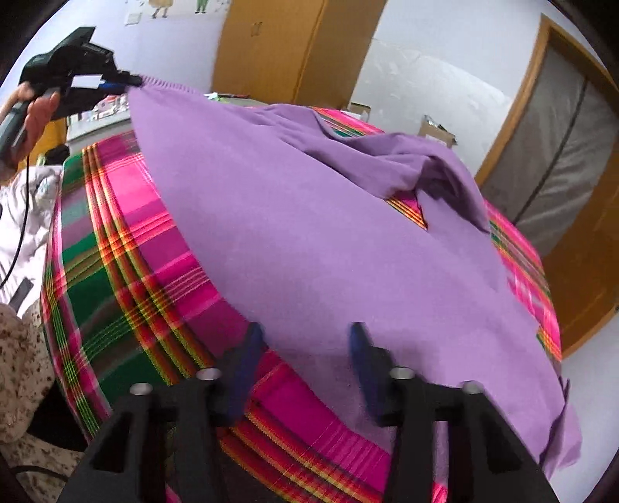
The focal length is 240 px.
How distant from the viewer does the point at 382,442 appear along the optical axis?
96 millimetres

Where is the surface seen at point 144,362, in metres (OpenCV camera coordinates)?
(-0.086, 0.050, 0.096)

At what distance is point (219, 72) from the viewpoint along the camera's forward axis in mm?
1141

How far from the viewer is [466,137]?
1.004 meters

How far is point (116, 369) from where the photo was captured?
86 mm

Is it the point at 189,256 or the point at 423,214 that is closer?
the point at 189,256

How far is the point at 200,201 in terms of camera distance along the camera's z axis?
157mm

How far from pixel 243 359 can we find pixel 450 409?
7.9 centimetres

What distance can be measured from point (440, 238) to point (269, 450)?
0.258 m

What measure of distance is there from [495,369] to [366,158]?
257 millimetres

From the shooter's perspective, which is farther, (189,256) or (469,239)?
(469,239)

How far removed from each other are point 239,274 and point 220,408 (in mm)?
89

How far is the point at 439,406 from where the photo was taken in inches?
2.39

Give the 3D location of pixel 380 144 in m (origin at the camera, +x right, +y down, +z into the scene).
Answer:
(0.099, -0.168, 0.290)

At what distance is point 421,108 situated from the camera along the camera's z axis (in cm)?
108.5

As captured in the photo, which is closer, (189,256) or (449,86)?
(189,256)

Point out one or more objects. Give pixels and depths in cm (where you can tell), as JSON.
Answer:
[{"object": "purple garment", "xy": [309, 232]}, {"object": "plaid cloth", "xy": [127, 278], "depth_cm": 12.3}]

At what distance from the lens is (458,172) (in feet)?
0.846
